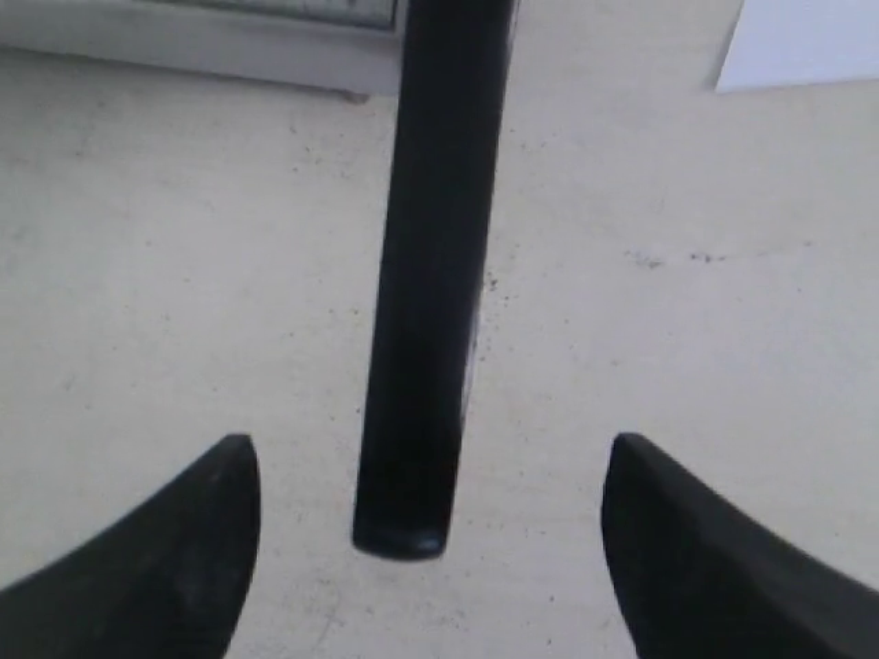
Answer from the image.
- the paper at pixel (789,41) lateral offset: Right 9.9cm.
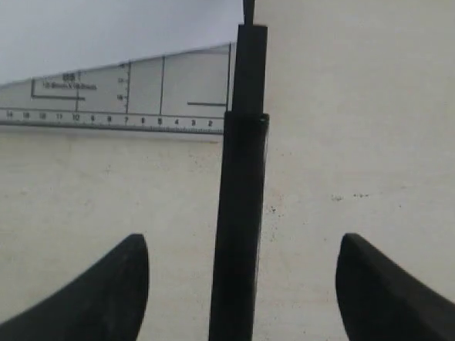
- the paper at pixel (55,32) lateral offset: Left 11.0cm.
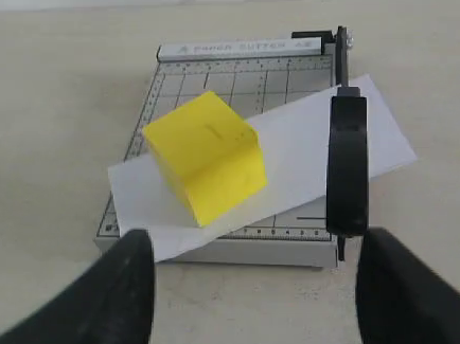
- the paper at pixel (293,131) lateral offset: Right 3.1cm.
